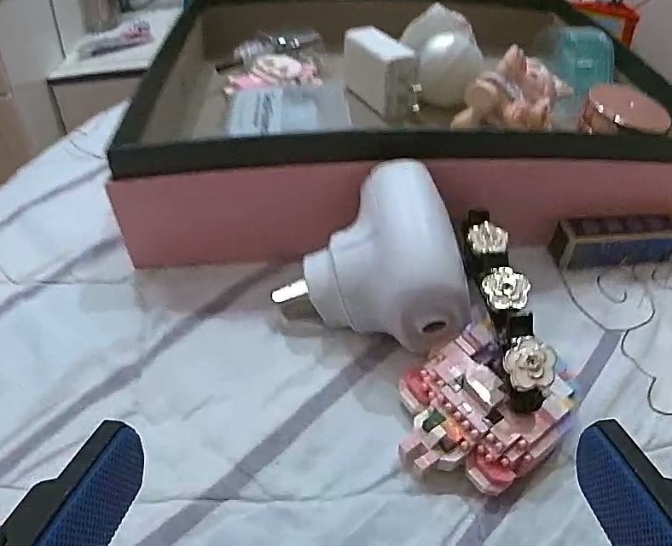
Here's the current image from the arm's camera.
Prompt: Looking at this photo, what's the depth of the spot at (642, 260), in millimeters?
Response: 219mm.

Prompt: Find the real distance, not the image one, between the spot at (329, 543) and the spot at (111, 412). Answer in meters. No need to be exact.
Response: 0.09m.

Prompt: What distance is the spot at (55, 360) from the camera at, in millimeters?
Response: 183mm.

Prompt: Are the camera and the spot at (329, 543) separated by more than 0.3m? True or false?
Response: False.

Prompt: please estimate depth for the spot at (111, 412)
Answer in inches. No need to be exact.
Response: 7in.

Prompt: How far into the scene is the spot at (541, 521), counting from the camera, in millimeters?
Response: 142mm.

